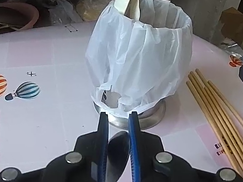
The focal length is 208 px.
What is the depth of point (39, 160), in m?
0.24
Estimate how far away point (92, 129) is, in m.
0.29
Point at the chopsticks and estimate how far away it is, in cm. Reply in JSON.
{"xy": [225, 116], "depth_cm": 33.4}
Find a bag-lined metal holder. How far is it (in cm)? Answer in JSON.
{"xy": [141, 55], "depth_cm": 20.8}
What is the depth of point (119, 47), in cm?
21.5
